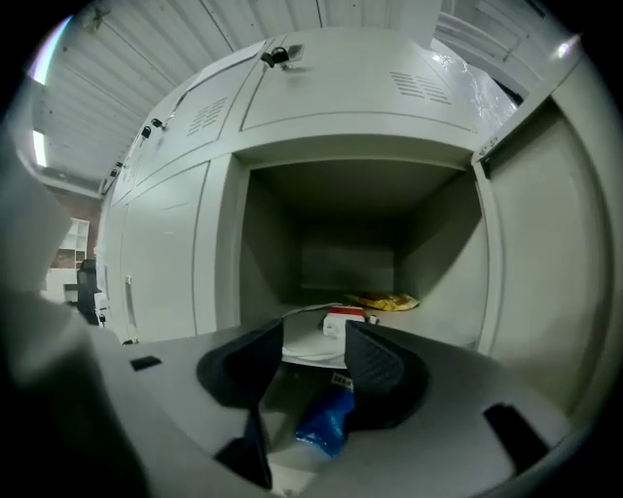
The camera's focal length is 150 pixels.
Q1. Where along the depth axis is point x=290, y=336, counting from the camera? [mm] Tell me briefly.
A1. Point x=290, y=336 appears at a camera distance of 184 mm.

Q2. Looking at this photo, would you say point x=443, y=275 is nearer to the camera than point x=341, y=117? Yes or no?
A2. No

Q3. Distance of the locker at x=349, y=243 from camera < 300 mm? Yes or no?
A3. No

